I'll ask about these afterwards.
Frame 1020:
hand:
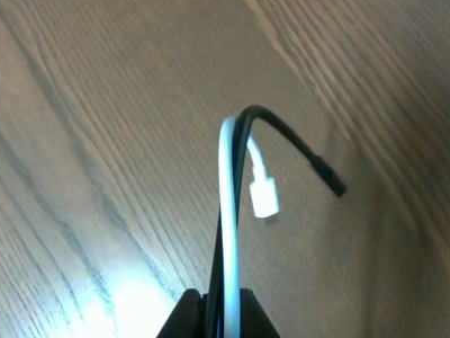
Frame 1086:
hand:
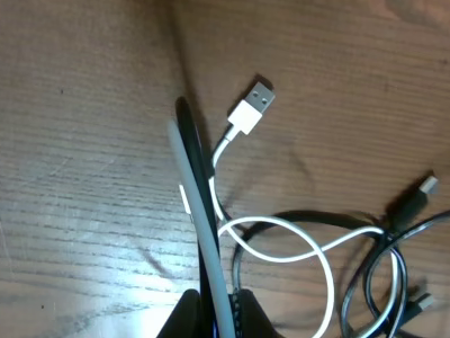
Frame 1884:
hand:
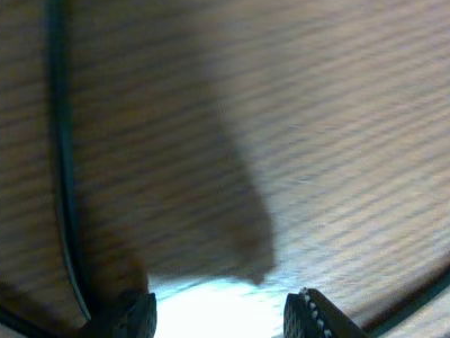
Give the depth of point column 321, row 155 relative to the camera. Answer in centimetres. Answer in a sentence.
The distance between the lens and point column 321, row 155 is 10.3 cm.
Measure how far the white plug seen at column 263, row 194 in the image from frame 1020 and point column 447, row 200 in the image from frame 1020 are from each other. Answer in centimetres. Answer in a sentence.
The distance separating the white plug seen at column 263, row 194 in the image from frame 1020 and point column 447, row 200 in the image from frame 1020 is roughly 14.7 cm.
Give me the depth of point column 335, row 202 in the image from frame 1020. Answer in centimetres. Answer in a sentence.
From where the picture was taken, point column 335, row 202 in the image from frame 1020 is about 29.8 cm away.
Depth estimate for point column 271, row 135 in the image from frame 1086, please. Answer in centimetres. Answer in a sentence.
The z-distance from the camera to point column 271, row 135 in the image from frame 1086 is 20.8 cm.
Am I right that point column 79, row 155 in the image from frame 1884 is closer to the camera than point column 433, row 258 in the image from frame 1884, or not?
yes
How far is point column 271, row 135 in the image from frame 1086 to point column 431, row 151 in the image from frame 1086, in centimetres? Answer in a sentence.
distance from point column 271, row 135 in the image from frame 1086 to point column 431, row 151 in the image from frame 1086 is roughly 10.7 cm
